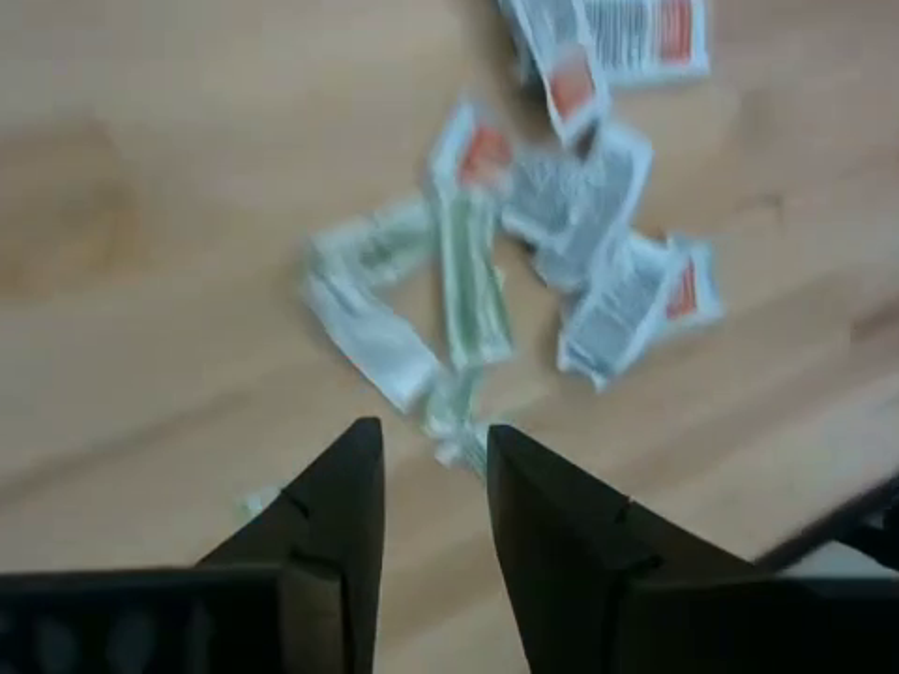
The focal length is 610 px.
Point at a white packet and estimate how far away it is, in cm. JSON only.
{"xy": [572, 261], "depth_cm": 22.0}
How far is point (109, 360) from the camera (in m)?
0.17
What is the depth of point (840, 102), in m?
0.26
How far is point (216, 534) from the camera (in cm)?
19.9
